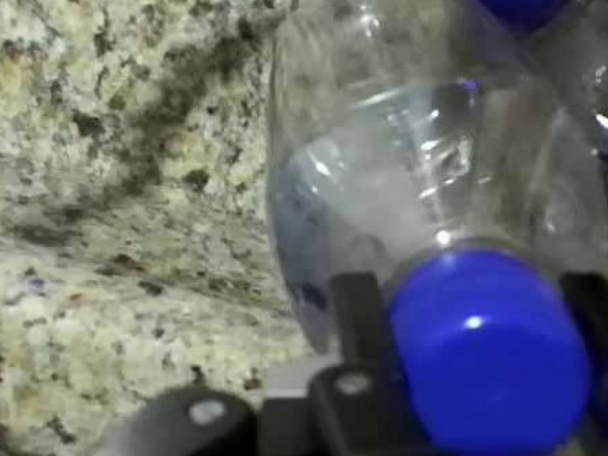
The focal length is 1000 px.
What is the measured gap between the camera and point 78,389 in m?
0.238

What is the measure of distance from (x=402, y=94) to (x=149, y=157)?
16.7 centimetres

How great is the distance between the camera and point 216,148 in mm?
339

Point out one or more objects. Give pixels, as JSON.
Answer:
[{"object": "clear bottle", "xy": [426, 138]}]

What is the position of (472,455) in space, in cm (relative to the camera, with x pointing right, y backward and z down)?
(2.4, -14.3, 3.3)

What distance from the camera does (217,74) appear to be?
33.2cm

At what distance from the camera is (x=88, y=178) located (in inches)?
13.19

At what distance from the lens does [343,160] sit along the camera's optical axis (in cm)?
18.0

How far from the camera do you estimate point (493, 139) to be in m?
0.177

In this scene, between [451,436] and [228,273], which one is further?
[228,273]

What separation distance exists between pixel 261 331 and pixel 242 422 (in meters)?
0.127

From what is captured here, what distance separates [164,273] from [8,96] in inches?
3.76

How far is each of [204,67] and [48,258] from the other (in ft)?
0.363

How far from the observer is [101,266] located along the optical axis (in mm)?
249

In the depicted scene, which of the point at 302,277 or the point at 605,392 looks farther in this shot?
the point at 302,277

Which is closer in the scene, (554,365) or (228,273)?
(554,365)

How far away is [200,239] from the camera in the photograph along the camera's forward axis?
31.5cm

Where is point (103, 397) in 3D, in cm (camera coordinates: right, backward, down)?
(-4.8, -23.8, 4.1)
